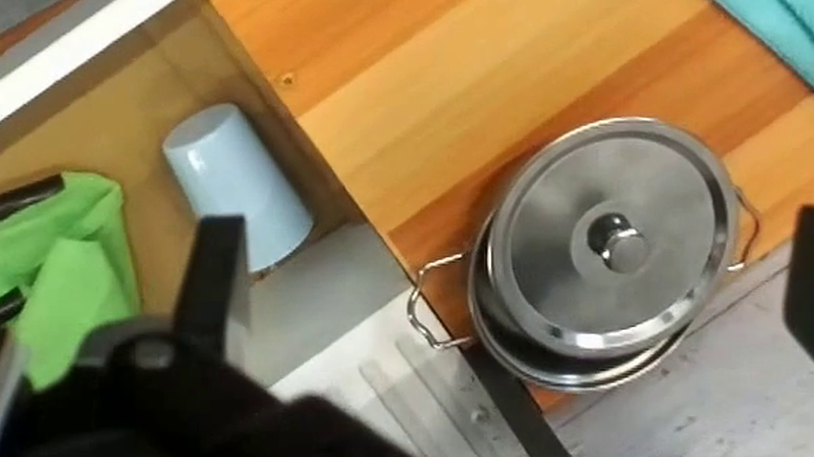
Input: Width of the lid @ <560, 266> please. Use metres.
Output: 0.096 m
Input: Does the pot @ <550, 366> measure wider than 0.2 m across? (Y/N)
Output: N
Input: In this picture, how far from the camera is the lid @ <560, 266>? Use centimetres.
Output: 38.0 cm
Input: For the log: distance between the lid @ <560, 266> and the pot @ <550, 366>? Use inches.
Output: 1.7 in
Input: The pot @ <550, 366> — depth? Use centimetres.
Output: 39.2 cm
